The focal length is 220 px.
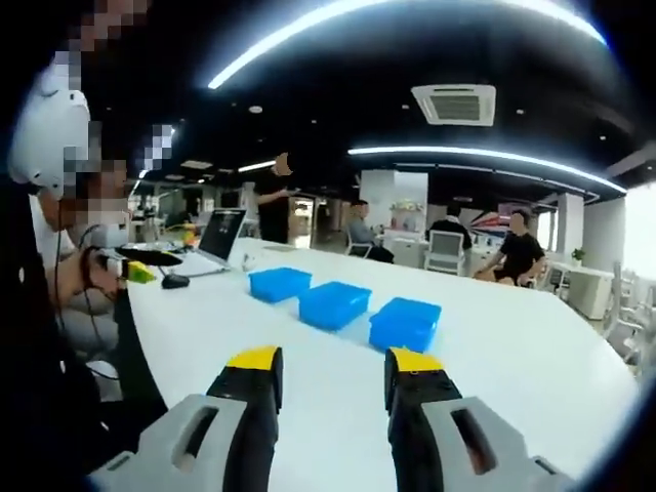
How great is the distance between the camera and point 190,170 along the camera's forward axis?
4.374 meters

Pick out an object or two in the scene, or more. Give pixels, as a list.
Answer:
- bins (333, 302)

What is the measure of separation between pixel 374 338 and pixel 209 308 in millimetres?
381

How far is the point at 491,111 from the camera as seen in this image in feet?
5.138

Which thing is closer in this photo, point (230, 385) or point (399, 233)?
point (230, 385)

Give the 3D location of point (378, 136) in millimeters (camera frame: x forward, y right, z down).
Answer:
(3403, 812, -1951)

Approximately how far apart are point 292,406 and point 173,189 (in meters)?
5.796

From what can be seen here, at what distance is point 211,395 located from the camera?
55 millimetres

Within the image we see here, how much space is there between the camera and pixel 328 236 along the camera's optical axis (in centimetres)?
470.0

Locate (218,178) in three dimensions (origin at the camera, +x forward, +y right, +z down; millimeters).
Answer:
(4695, -2833, -1721)

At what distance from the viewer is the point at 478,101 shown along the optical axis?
4.965 feet

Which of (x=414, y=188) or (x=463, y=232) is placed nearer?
(x=463, y=232)

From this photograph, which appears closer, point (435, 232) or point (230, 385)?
point (230, 385)

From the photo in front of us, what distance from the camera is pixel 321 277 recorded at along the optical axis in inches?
32.45

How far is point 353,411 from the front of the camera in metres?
0.214

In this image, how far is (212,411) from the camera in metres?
0.047

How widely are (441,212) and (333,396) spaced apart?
4813 millimetres

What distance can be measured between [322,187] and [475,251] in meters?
3.395
